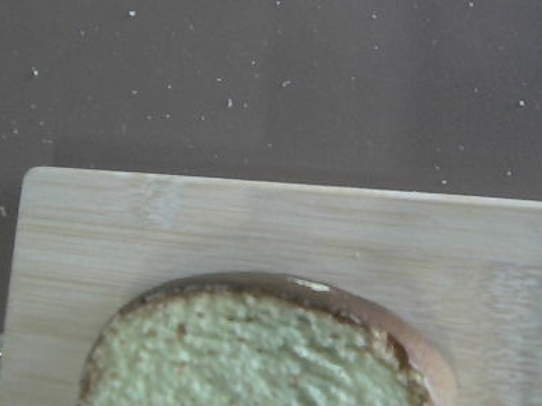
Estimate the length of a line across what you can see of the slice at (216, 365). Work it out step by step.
Physical size ≈ 10.2 cm
Edges: (86, 365), (447, 365)
Size in pixels = 447 − 86 = 361 px
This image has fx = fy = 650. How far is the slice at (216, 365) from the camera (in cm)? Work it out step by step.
Distance from the camera = focal length × physical size / size in pixels = 650 × 10.2 / 361 = 18.4 cm
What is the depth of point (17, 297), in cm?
21.4
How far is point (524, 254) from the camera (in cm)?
17.9
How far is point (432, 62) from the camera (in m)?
0.21
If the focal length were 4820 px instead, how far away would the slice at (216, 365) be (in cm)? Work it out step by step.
Distance from the camera = focal length × physical size / size in pixels = 4820 × 10.2 / 361 = 136.2 cm
